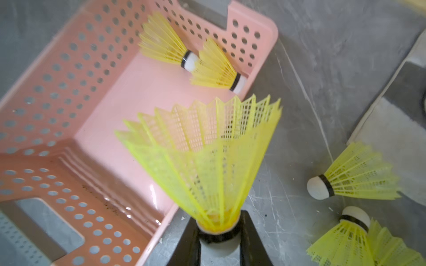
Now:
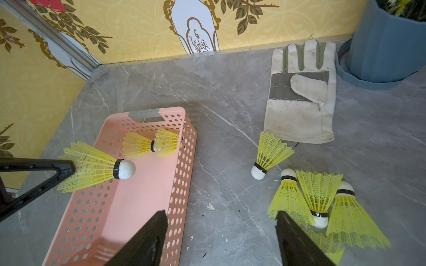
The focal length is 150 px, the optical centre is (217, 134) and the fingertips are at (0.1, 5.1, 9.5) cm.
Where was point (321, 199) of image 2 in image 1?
out of view
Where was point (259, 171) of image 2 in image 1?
[323, 189]
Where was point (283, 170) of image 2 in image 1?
[350, 205]
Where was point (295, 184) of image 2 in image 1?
[365, 238]
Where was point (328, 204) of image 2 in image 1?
out of view
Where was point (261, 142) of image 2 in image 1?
[348, 153]
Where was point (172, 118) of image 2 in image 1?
[241, 32]
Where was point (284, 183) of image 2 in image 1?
[349, 227]
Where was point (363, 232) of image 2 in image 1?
out of view
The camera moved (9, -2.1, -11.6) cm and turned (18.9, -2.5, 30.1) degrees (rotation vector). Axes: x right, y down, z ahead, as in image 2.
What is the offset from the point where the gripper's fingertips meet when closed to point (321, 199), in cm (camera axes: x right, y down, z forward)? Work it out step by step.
Same point in image 1: out of view, so can't triangulate
Depth by eye ≈ 22.3 cm
Right of the camera ≈ 15.5 cm
Down from the camera ≈ 9.1 cm
Offset = (right, down, depth) - fingertips = (15.5, 9.1, 22.3) - (0.1, 5.1, 9.5) = (15.4, 4.0, 12.8) cm
Between the fingers? no
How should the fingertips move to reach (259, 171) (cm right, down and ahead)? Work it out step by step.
Same point in image 1: (323, 189)
Lens distortion: small
With the camera's turn undone = (323, 189) rotated by (-18.9, 2.5, -30.1) degrees = (377, 177)
Parallax in x = 377 - 259 = 118 px
Pixels from centre = 377 - 217 = 160 px
Depth = (focal length × move right - pixels from centre × move ahead) / parallax = (150 × 9 - 160 × (-11.6)) / 118 = (1350 - (-1856)) / 118 = 3206 / 118 = 27.2 cm
Right of the camera ≈ 7.6 cm
Down from the camera ≈ 6.3 cm
Offset = (right, down, depth) - fingertips = (7.6, 6.3, 27.2) - (0.1, 5.1, 9.5) = (7.5, 1.2, 17.7) cm
Between the fingers? no
